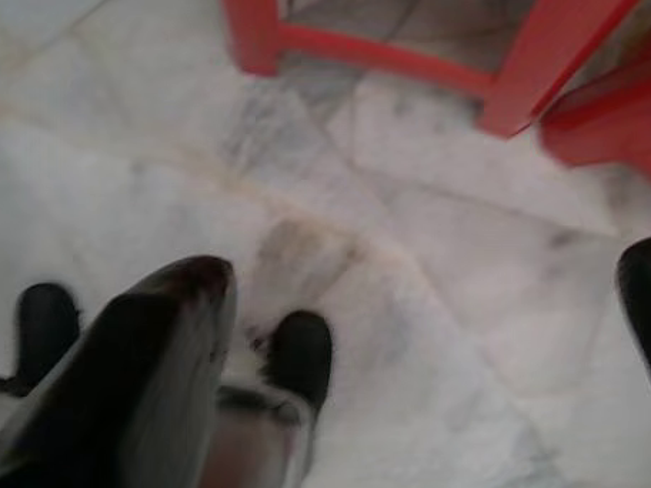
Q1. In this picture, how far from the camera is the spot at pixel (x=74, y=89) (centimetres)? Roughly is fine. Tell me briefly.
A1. Around 65 cm.

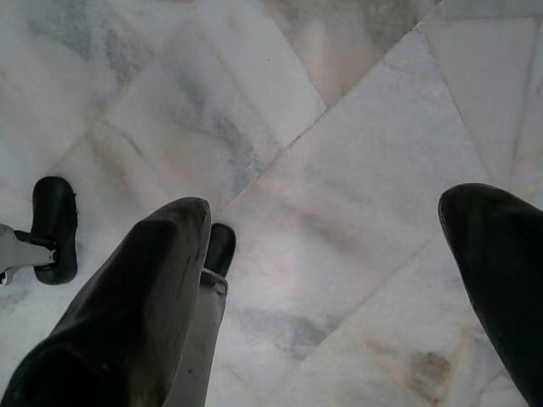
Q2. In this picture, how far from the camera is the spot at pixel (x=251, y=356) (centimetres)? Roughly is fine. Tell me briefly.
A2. Around 67 cm.

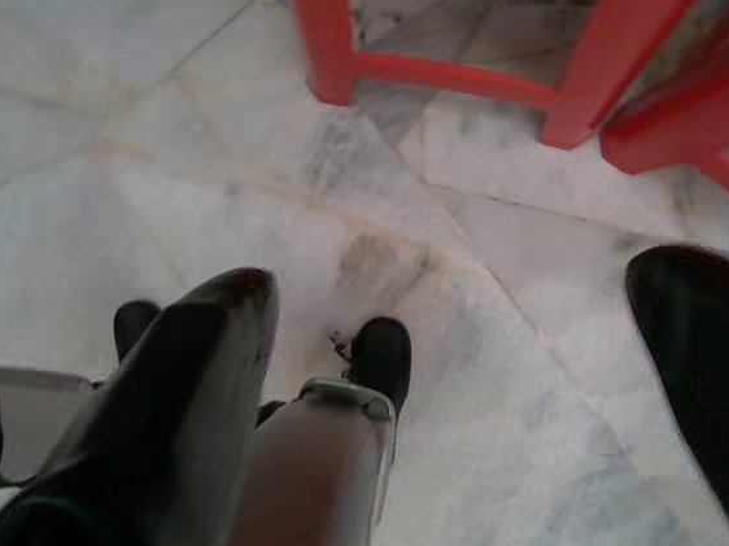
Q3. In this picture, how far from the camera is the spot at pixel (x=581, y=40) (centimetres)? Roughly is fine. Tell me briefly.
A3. Around 42 cm.

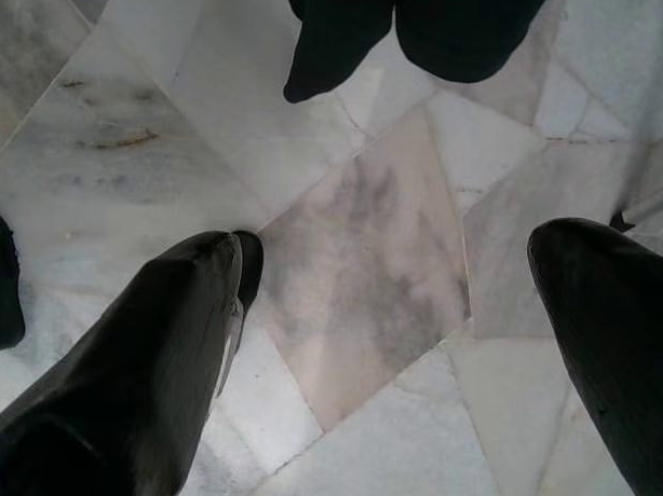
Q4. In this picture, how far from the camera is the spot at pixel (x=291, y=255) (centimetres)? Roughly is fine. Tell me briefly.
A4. Around 64 cm.

